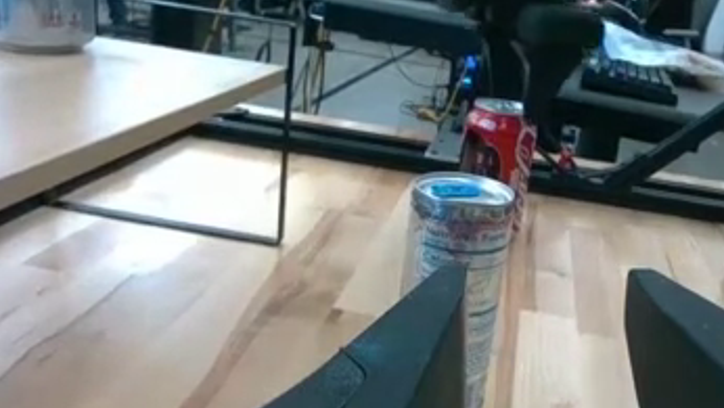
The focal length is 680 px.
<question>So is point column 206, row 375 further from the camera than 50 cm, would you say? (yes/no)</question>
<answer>no</answer>
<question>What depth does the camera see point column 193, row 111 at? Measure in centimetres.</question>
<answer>~40 cm</answer>
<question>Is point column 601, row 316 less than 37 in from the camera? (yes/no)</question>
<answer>yes</answer>
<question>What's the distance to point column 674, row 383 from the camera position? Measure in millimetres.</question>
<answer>~79 mm</answer>
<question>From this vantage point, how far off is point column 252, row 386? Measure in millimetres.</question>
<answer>~403 mm</answer>
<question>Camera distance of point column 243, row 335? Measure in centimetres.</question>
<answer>~45 cm</answer>
